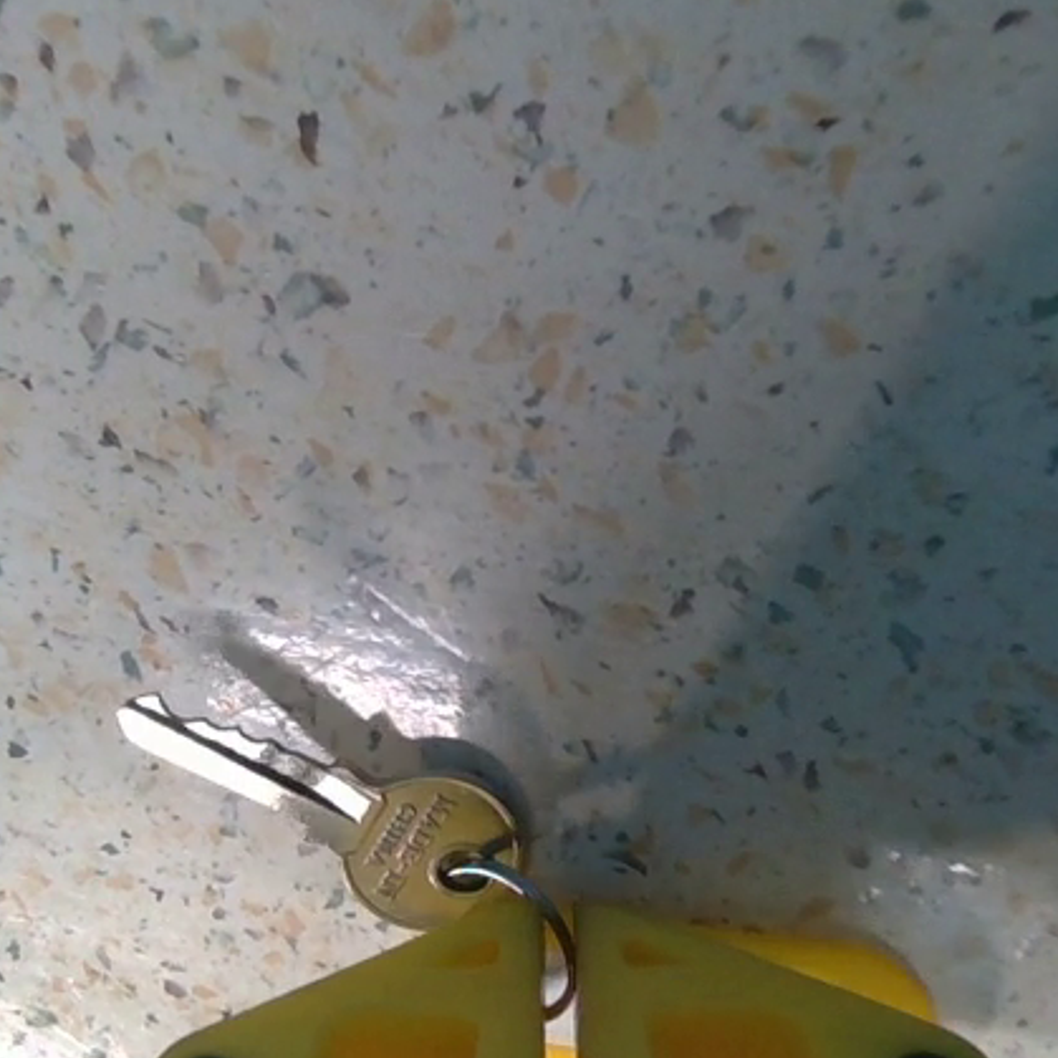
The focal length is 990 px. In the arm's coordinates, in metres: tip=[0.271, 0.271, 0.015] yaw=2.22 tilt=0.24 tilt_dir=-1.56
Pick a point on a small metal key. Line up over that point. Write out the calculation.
Small metal key: at (395, 834)
Going straight down, the gripper lands at: (570, 922)
Gap right in the picture ≈ -0.018 m
Gap up in the picture ≈ 0.010 m
Picture right, in the arm's axes = (cos(yaw), sin(yaw)) = (cos(2.22), sin(2.22)) = (-0.605, 0.797)
Picture up, in the arm's axes = (-sin(yaw), cos(yaw)) = (-0.797, -0.605)
Move = gap right * picture right + gap up * picture up = -0.018 * (-0.605, 0.797) + 0.010 * (-0.797, -0.605) = (0.003, -0.020) m
Goal = tip + move = (0.271, 0.271) + (0.003, -0.020) = (0.274, 0.251) m
Distance to move = sqrt(0.003^2 + (-0.020)^2) = 0.02022 m
Lined up before moving (within 0.02 m)? 0.02022 >= 0.02, so no
